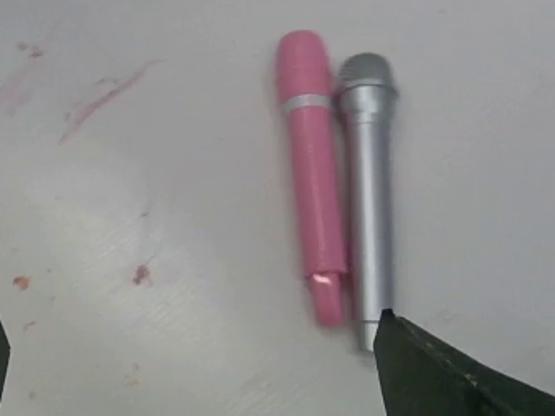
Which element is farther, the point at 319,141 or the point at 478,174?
the point at 478,174

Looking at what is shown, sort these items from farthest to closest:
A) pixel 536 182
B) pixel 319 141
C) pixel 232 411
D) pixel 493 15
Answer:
pixel 493 15 > pixel 536 182 > pixel 319 141 > pixel 232 411

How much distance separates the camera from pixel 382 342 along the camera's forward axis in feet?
0.478

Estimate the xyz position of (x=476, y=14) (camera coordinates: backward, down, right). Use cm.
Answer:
(-59.5, -16.9, 17.3)

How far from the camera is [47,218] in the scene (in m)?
0.499

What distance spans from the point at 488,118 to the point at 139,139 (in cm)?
28.7

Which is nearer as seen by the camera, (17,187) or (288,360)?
(288,360)

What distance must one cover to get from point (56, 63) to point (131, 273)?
0.676 feet

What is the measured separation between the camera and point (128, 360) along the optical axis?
0.458m

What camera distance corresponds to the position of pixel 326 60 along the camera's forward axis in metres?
0.527

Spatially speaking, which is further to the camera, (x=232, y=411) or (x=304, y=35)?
(x=304, y=35)

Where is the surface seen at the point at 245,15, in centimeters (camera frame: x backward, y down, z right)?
(-58.4, -17.0, -3.0)

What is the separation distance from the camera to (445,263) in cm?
50.1

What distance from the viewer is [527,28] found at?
592 millimetres

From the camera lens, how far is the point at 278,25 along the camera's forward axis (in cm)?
58.1

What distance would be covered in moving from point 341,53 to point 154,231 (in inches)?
8.84

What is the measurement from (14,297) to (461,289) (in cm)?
33.6

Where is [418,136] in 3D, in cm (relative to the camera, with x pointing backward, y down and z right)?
(-54.3, -5.8, 11.3)

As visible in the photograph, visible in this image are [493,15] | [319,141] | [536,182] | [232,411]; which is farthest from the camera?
[493,15]

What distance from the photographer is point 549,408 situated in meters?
0.092

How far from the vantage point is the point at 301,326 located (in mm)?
475

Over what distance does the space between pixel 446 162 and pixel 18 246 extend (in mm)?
345

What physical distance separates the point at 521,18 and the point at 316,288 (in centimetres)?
31.7
